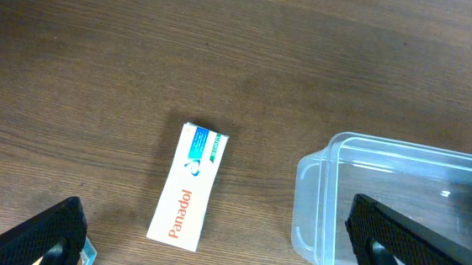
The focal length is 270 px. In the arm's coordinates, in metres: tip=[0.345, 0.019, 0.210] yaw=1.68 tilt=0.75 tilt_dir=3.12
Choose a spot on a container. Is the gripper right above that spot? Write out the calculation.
Container: at (425, 180)
Going straight down, the gripper lands at: (194, 200)
Error right in the image: about 0.300 m
Error up in the image: about 0.026 m
Image right, in the arm's axes = (cos(yaw), sin(yaw)) = (cos(1.68), sin(1.68)) = (-0.109, 0.994)
Image up, in the arm's axes = (-sin(yaw), cos(yaw)) = (-0.994, -0.109)
Move = error right * image right + error up * image up = 0.300 * (-0.109, 0.994) + 0.026 * (-0.994, -0.109) = (-0.059, 0.295) m
Target = tip + move = (0.345, 0.019) + (-0.059, 0.295) = (0.286, 0.314) m
Distance to move = sqrt((-0.059)^2 + 0.295^2) = 0.301 m
Lined up (within 0.02 m)? 0.301 >= 0.02, so no
